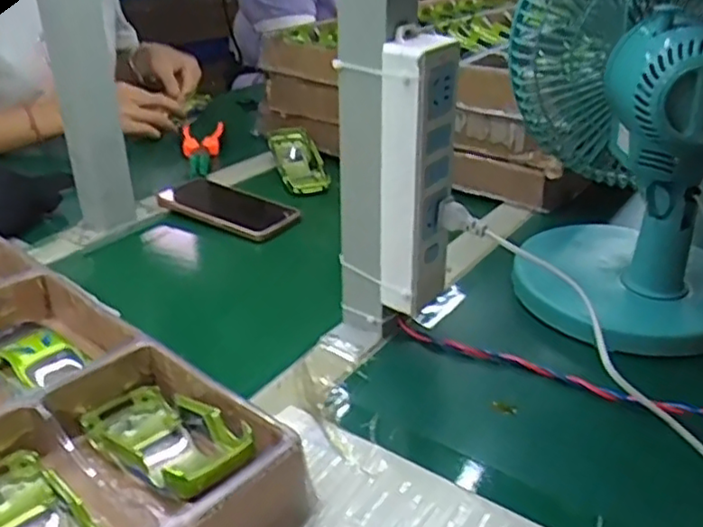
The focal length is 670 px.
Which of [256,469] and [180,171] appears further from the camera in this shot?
[180,171]

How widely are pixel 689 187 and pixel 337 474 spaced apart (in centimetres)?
34.9

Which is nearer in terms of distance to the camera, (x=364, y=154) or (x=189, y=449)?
(x=189, y=449)

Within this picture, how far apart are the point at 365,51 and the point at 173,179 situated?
1.987 ft

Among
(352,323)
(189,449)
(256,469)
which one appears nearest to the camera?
(256,469)

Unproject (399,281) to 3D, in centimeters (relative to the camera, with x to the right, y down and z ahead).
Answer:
(3.6, 1.3, 49.3)

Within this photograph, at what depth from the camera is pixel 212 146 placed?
0.93 metres

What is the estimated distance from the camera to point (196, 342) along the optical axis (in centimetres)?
83.9

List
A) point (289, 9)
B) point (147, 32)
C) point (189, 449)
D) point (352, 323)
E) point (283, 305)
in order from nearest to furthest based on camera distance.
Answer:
point (189, 449)
point (352, 323)
point (283, 305)
point (289, 9)
point (147, 32)

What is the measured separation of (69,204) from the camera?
785 millimetres

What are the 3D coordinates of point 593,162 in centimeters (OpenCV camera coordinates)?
(22.5, -9.4, 60.7)

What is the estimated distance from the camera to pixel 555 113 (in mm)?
617

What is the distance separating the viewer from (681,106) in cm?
41.6

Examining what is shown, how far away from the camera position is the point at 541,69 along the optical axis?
1.835ft

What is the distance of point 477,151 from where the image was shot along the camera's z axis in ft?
2.56

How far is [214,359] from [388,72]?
0.53 metres

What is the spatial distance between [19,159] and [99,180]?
409 mm

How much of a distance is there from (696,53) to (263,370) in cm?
61.5

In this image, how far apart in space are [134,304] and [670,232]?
0.58 metres

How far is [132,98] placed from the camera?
0.97 m

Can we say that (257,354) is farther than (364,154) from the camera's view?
Yes

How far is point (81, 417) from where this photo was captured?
1.433 feet

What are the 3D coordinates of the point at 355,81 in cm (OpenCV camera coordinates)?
(0.3, -12.3, 44.9)
